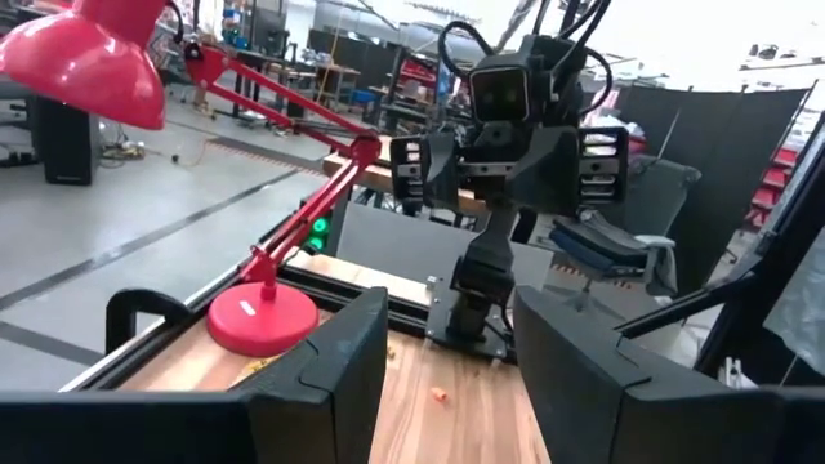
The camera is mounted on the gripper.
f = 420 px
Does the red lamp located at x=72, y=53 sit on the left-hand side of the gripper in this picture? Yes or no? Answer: yes
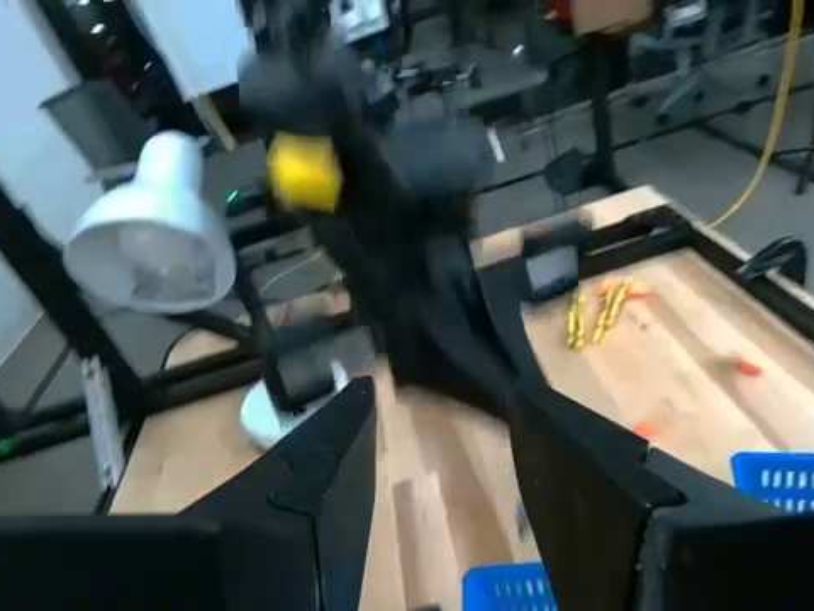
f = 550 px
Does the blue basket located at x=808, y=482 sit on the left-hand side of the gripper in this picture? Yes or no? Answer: no
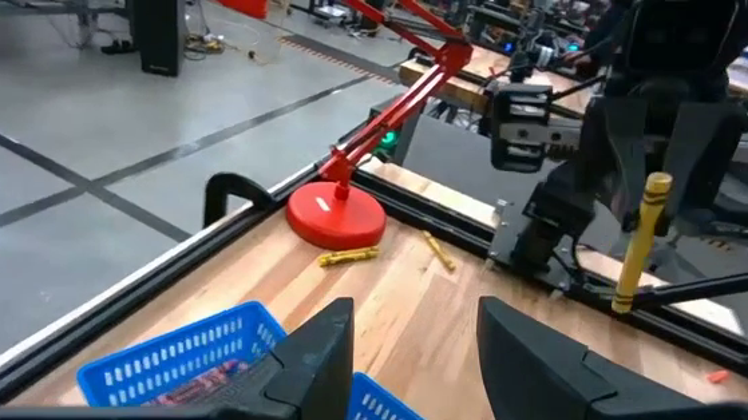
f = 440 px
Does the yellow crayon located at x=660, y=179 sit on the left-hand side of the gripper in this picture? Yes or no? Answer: no
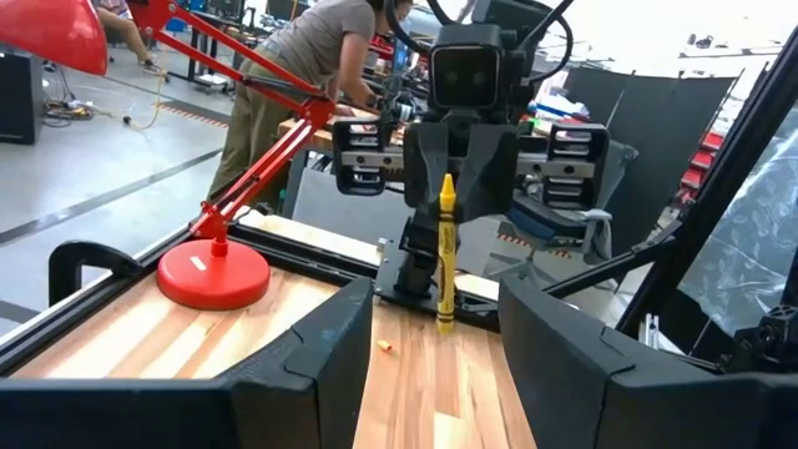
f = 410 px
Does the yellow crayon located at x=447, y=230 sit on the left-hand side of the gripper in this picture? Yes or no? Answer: no
